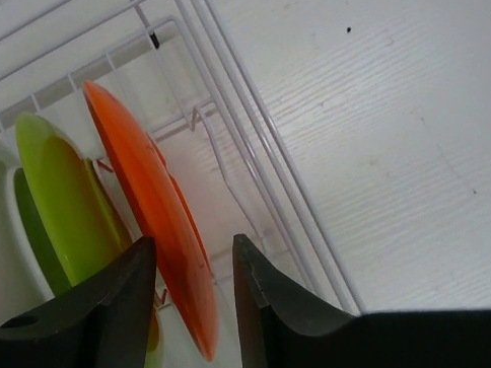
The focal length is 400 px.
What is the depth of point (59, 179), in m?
0.153
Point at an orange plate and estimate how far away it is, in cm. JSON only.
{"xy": [155, 198], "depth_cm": 15.6}
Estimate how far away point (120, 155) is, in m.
0.155
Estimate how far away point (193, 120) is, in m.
0.280
